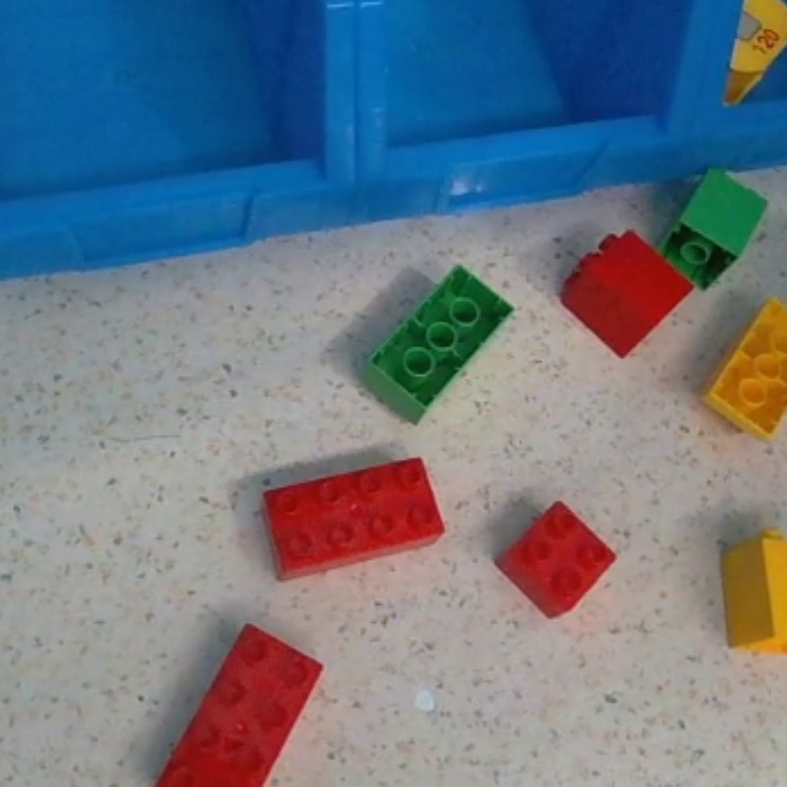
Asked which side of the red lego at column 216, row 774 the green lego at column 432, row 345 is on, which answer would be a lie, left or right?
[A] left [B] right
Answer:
[A] left
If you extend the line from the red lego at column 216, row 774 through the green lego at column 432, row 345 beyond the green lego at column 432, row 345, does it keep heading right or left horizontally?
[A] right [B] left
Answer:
[A] right
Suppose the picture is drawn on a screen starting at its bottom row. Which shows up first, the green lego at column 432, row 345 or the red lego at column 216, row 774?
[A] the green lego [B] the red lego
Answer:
[B] the red lego
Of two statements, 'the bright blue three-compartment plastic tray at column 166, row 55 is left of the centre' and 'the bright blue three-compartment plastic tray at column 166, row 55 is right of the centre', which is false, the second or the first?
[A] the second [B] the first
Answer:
[A] the second
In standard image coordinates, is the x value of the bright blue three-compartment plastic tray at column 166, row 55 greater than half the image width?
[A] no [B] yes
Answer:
[A] no
